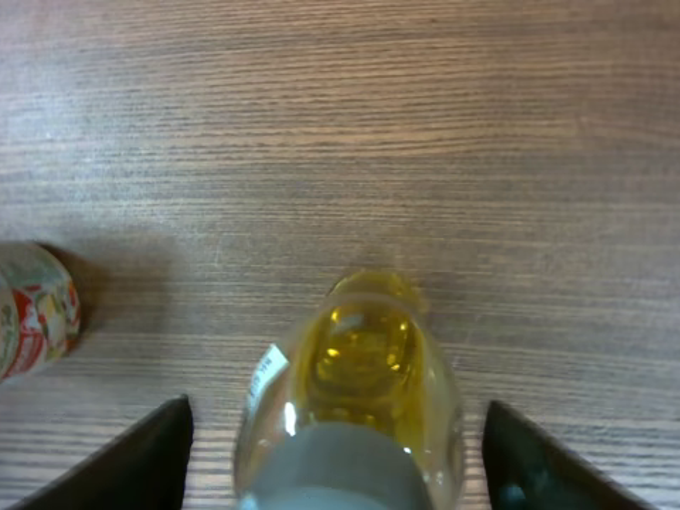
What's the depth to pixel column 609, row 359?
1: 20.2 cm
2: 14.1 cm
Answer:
1
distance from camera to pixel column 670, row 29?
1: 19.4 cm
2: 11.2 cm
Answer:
1
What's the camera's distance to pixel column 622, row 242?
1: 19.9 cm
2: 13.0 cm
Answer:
1
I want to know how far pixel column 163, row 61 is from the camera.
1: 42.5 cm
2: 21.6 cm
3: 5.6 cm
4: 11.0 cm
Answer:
2
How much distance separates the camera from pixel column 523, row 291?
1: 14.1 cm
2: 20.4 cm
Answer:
2
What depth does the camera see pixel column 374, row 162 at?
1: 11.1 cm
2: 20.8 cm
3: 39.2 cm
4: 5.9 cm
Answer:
2
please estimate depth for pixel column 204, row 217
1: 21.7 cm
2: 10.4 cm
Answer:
1
